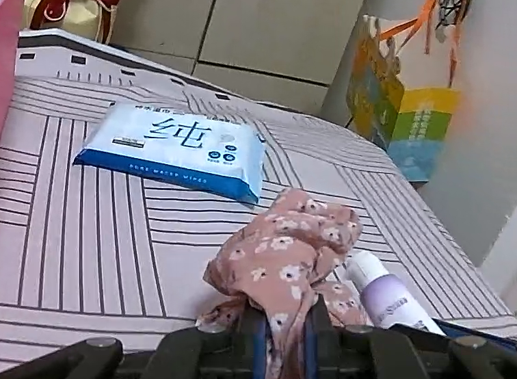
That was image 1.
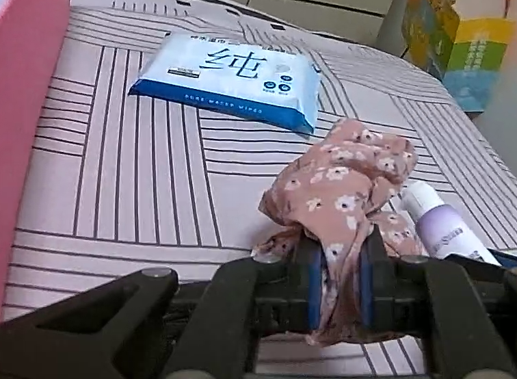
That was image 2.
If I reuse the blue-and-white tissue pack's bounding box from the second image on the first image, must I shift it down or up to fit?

Down.

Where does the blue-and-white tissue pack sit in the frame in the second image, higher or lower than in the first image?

Higher.

